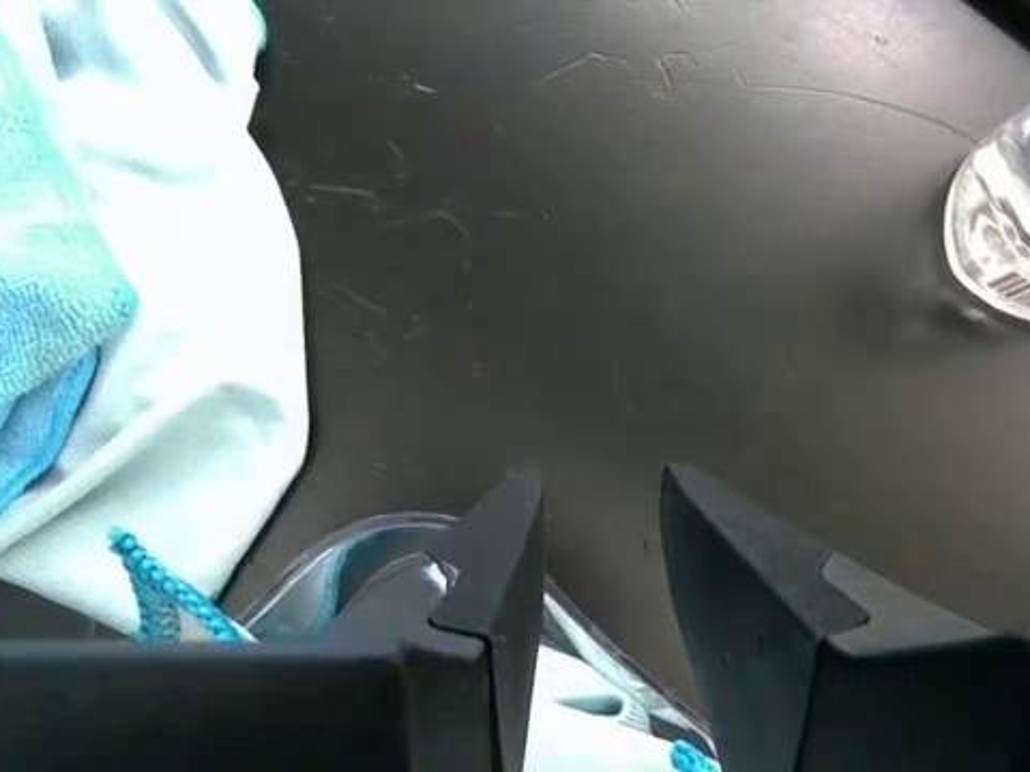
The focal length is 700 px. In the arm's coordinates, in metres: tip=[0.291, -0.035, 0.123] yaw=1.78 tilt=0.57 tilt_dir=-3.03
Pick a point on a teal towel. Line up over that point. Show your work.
Teal towel: at (3, 292)
Going straight down, the gripper lands at: (559, 520)
Error right in the picture ≈ -0.150 m
Error up in the picture ≈ 0.054 m
Picture right, in the arm's axes = (cos(yaw), sin(yaw)) = (cos(1.78), sin(1.78)) = (-0.208, 0.978)
Picture up, in the arm's axes = (-sin(yaw), cos(yaw)) = (-0.978, -0.208)
Move = error right · picture right + error up · picture up = -0.150 · (-0.208, 0.978) + 0.054 · (-0.978, -0.208) = (-0.022, -0.158) m
Target = tip + move = (0.291, -0.035) + (-0.022, -0.158) = (0.269, -0.193) m
Length of the move = √((-0.022)² + (-0.158)²) = 0.160 m
Already lined up (within 0.02 m)? 0.160 ≥ 0.02, so no
